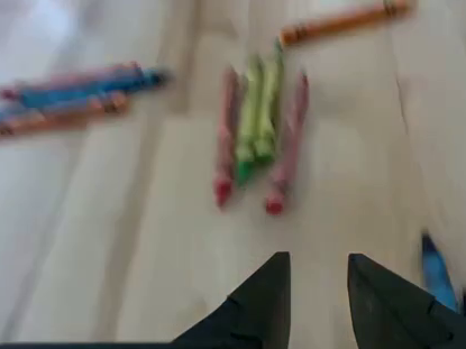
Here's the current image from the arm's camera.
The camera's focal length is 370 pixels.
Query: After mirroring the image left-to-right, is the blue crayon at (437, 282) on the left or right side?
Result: Left
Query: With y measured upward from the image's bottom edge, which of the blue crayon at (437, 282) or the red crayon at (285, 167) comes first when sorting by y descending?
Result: The red crayon
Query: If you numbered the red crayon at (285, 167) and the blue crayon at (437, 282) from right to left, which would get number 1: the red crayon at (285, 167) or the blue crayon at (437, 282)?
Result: The blue crayon
